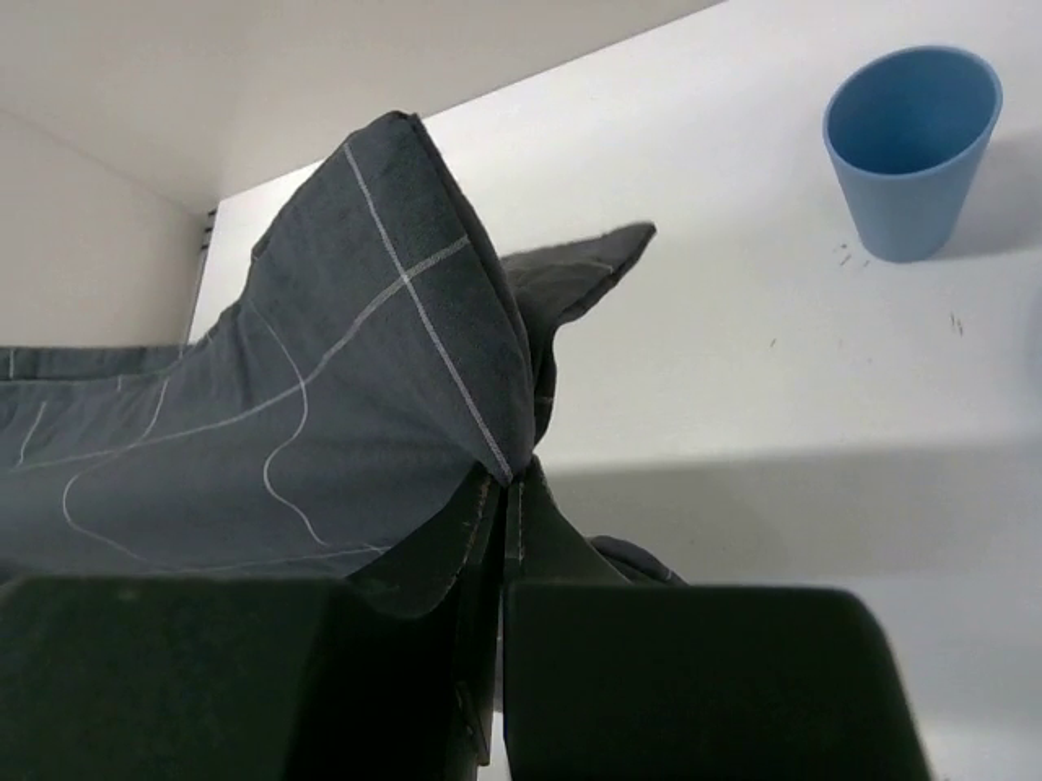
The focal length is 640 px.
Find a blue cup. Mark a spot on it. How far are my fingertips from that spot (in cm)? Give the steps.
Where the fingertips would meet: pixel (510, 468), depth ~ 14.9 cm
Blue cup: pixel (909, 122), depth ~ 40.8 cm
Ahead = object depth - fingertip depth = 40.8 - 14.9 = 25.9 cm
Right of the fingertips ~ 24.7 cm
Down from the fingertips ~ -18.9 cm
Distance = sqrt(ahead**2 + right**2 + down**2) = sqrt(25.9**2 + 24.7**2 + (-18.9)**2) = 40.5 cm
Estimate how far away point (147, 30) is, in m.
0.660
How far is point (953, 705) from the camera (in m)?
0.367
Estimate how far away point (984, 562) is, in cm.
37.9
